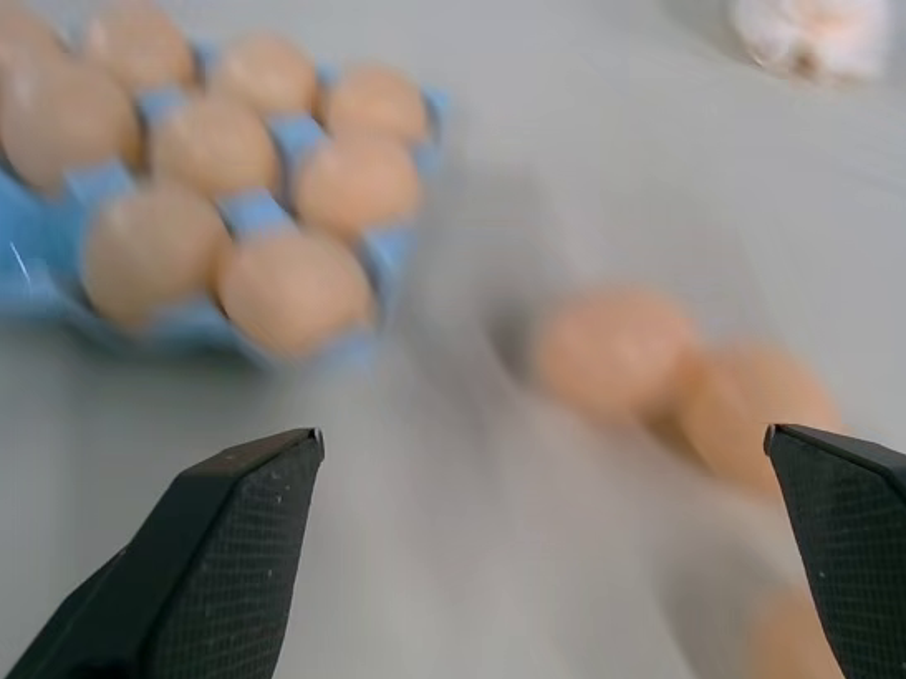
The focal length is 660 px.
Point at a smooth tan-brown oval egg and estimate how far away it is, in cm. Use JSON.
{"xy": [293, 285], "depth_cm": 16.4}
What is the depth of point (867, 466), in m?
0.077
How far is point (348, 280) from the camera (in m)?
0.172
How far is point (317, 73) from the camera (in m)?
0.224
